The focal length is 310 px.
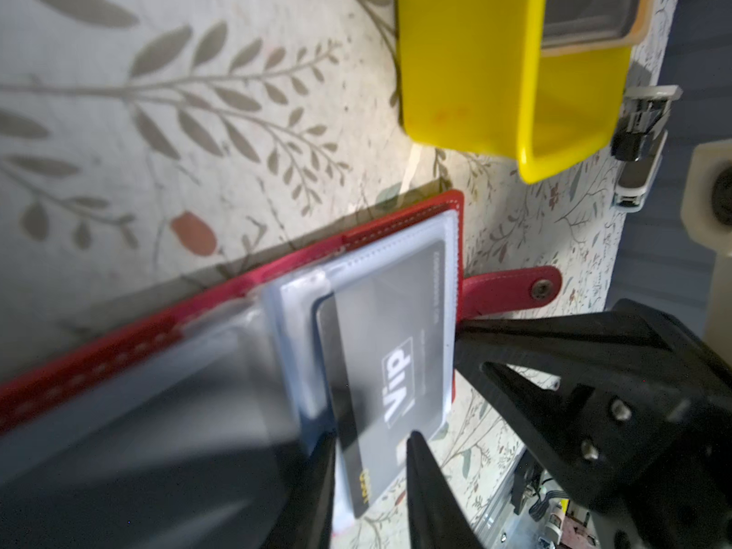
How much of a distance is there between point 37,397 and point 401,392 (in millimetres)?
92

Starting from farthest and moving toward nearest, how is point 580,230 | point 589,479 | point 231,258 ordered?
point 580,230 > point 589,479 > point 231,258

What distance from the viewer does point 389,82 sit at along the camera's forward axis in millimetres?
88

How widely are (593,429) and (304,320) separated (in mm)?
114

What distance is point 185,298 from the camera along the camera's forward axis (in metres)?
0.063

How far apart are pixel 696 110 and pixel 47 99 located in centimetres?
66.8

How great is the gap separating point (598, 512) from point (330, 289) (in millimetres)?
125

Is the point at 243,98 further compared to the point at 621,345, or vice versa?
the point at 621,345

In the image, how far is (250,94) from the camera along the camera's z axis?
0.207 ft

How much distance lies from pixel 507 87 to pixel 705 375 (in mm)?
107

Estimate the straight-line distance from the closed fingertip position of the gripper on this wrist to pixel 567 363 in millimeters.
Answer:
74

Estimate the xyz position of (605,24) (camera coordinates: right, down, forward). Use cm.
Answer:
(6.1, -6.0, 7.8)

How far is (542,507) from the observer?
0.346 meters

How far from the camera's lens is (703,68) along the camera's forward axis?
0.415 meters

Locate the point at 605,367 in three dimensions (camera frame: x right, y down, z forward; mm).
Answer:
(79, 29, 101)

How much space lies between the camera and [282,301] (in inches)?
2.80

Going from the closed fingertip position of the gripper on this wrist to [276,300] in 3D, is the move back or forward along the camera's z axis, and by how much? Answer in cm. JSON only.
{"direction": "back", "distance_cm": 2.4}

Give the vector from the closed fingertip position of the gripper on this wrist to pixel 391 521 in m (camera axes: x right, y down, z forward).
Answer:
(0.012, 0.062, 0.054)

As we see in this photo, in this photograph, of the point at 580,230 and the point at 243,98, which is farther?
the point at 580,230

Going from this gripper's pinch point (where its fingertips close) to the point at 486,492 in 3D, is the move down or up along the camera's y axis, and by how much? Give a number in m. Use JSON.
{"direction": "down", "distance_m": 0.121}

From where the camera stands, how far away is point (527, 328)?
0.129 metres

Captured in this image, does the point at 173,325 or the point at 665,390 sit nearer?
the point at 173,325

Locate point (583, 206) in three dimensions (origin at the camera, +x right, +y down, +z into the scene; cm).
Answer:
(19.9, -5.8, 28.0)

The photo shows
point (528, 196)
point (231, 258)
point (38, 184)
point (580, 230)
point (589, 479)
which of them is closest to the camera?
point (38, 184)

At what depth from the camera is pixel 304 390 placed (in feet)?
0.264

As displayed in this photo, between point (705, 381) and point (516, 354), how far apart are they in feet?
0.170

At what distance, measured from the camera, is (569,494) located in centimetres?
11.6
